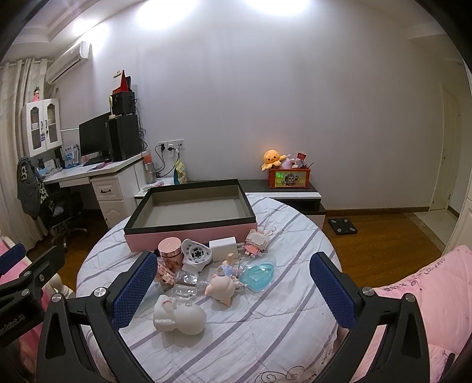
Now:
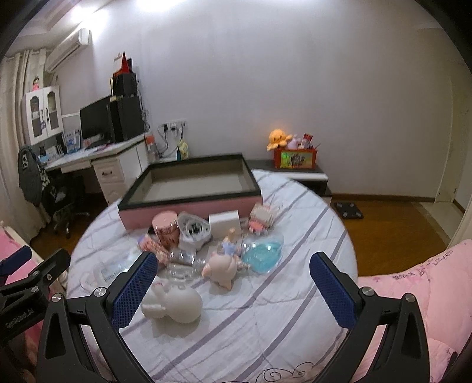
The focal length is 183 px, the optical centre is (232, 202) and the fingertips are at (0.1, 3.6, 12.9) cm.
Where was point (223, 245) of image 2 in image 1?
[223, 268]
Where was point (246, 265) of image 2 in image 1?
[243, 285]
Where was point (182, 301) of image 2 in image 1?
[189, 316]
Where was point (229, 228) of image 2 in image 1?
[228, 253]
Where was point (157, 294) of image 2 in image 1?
[167, 310]
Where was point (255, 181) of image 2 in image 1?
[250, 206]
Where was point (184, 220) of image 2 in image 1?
[187, 245]
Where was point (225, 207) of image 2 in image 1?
[223, 233]
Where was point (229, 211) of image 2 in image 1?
[227, 237]
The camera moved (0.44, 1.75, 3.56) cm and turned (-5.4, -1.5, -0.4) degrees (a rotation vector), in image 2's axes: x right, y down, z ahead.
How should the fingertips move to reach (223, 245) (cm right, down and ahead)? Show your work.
Match in image 1: (223, 268)
Lens distortion: small
Corrected for the turn = (223, 268) rotated by (5.4, 1.5, 0.4) degrees = (228, 249)
Shift in x = 228 - 223 = 5 px, too small to triangulate
Depth by eye ≈ 25.8 cm
Right of the camera ≈ -1.3 cm
Down from the camera ≈ 6.3 cm
Offset = (right, down, depth) - fingertips = (-1.3, 6.3, 25.8) - (0.1, 3.6, 12.9) = (-1.4, 2.7, 12.9) cm
Would the fingertips close on that exact spot? no
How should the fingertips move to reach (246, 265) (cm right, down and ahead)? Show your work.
Match in image 1: (243, 285)
Lens distortion: small
Corrected for the turn = (243, 285) rotated by (5.4, 1.5, 0.4) degrees = (247, 265)
Shift in x = 247 - 246 = 1 px, too small to triangulate
Depth by eye ≈ 24.1 cm
Right of the camera ≈ 1.9 cm
Down from the camera ≈ 8.8 cm
Offset = (right, down, depth) - fingertips = (1.9, 8.8, 24.1) - (0.1, 3.6, 12.9) = (1.8, 5.2, 11.2) cm
Would the fingertips close on that exact spot? no
